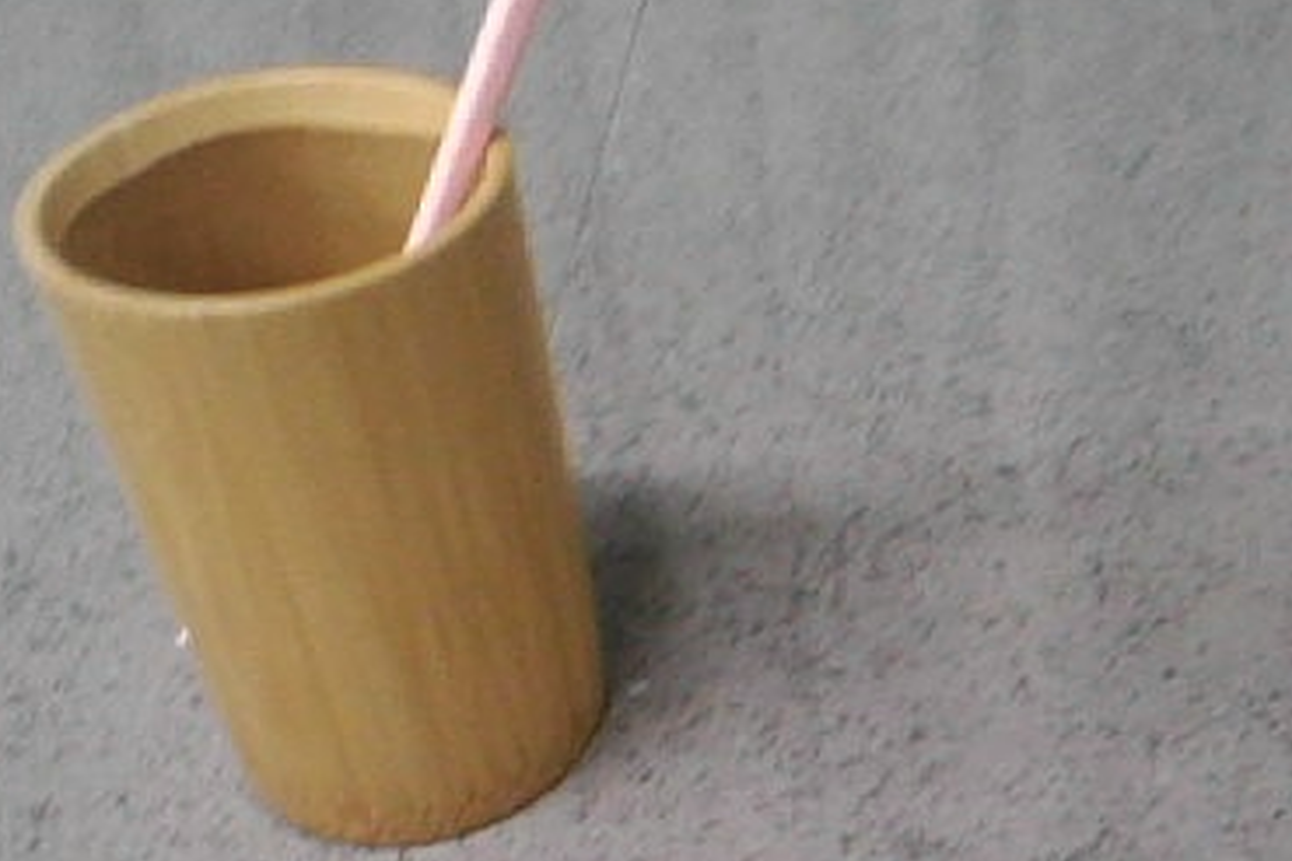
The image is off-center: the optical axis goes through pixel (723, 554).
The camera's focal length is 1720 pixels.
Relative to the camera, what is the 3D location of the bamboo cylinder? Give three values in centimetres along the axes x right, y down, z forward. (-6.3, -2.4, 27.4)
